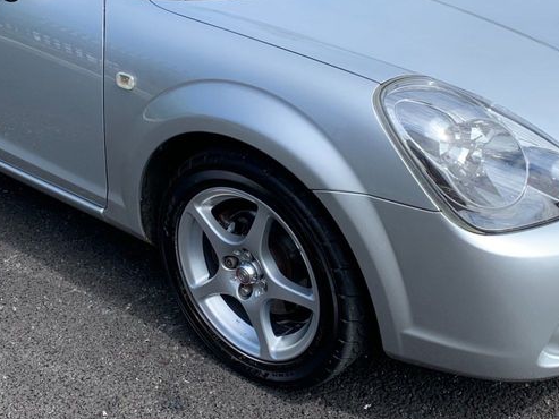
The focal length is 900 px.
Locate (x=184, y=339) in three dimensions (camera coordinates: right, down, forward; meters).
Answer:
(-0.29, 0.39, 2.80)

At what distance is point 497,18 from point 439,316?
0.92 m

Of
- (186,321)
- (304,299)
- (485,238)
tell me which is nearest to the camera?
(485,238)

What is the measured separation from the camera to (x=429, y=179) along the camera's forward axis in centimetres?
206

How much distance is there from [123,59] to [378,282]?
96cm

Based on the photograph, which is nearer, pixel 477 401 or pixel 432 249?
pixel 432 249

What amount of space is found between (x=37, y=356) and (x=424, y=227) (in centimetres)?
132

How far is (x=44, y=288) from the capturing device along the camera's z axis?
3053 mm

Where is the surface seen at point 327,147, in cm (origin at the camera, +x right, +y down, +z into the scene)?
(11, -15, 215)

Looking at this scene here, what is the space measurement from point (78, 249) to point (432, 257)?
62.3 inches

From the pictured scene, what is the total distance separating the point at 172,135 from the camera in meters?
2.44

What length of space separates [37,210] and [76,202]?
65cm

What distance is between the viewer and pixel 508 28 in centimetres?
251

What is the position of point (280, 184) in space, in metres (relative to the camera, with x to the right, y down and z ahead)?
(0.00, -0.06, 2.25)

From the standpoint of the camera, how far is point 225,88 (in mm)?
2316

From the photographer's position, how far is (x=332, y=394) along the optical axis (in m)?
2.57

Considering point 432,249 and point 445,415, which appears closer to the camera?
point 432,249

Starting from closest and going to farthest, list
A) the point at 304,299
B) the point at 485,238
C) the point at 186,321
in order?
the point at 485,238 → the point at 304,299 → the point at 186,321

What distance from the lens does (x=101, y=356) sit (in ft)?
9.00

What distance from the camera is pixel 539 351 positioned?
215 cm

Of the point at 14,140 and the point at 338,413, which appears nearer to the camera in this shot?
the point at 338,413

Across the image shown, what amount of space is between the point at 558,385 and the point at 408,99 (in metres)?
0.98

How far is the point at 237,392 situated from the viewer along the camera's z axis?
8.52 feet
